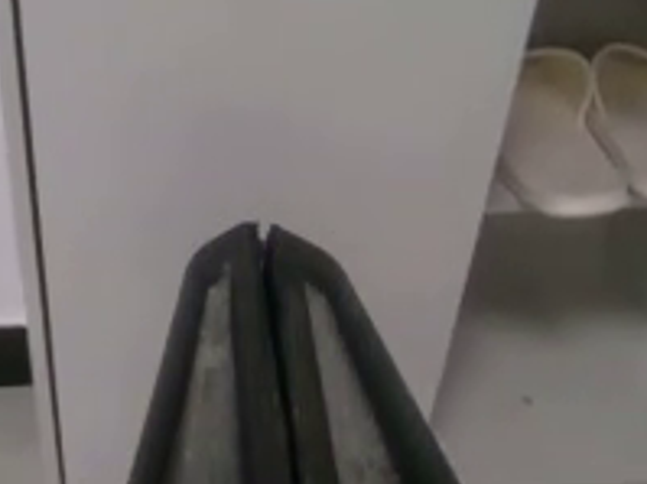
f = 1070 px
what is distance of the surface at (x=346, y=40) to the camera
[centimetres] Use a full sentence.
The z-distance from the camera to the surface at (x=346, y=40) is 53.2 cm.
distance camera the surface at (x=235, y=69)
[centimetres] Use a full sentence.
The z-distance from the camera to the surface at (x=235, y=69) is 52.6 cm.
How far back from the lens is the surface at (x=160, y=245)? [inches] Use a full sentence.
The z-distance from the camera to the surface at (x=160, y=245) is 23.0 in.
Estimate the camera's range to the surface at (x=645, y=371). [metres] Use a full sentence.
The distance from the camera to the surface at (x=645, y=371) is 0.935 m.
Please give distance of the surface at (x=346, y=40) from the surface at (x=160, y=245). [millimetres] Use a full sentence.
The segment joining the surface at (x=346, y=40) and the surface at (x=160, y=245) has a length of 149 mm.
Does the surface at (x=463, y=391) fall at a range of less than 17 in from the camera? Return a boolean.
False
